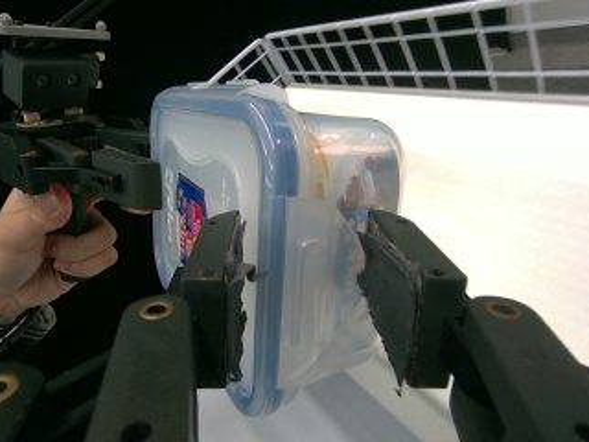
Question: Depth estimate for the spot at pixel (54, 50), please. Roughly is fine. Say it as you would aloud.
Answer: Twenty-two centimetres

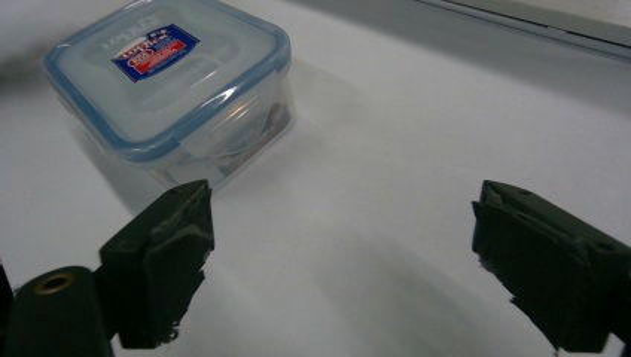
Question: Depth estimate for the spot at pixel (497, 194), please. Roughly is fine. Say it as you would aloud.
Answer: Eight centimetres

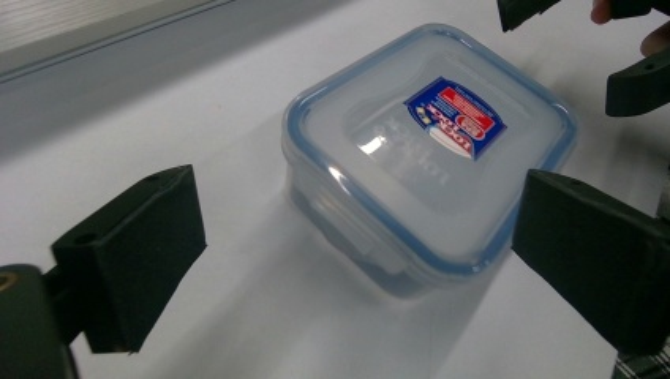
Question: Depth estimate for the spot at pixel (198, 277), please. Roughly is fine. Say it as you would aloud.
Answer: Fourteen centimetres

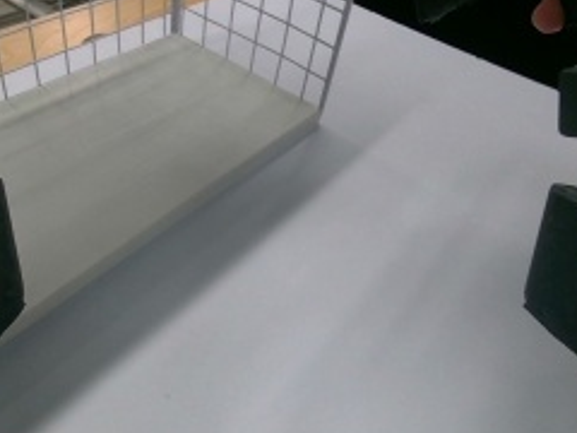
Question: Depth estimate for the spot at pixel (515, 147), please. Roughly is fine. Say it as you would aloud.
Answer: Forty-three centimetres

